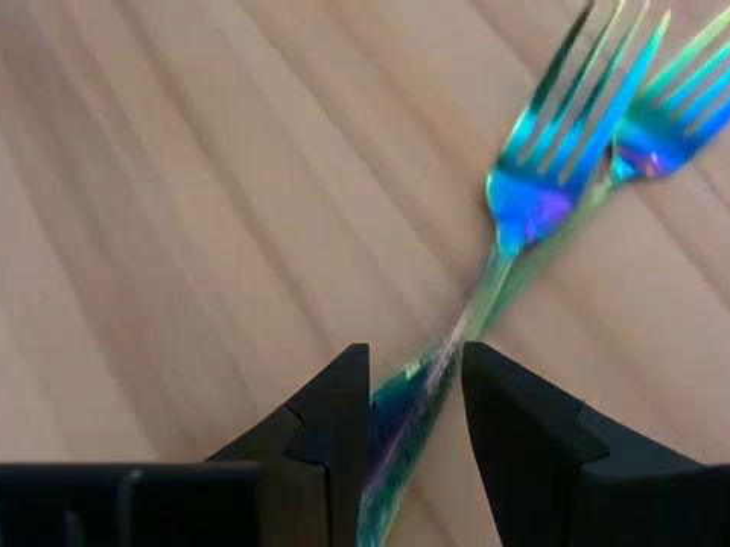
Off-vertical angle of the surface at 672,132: 88 degrees
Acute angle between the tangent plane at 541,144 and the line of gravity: 86 degrees
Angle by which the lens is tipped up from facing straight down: 13 degrees
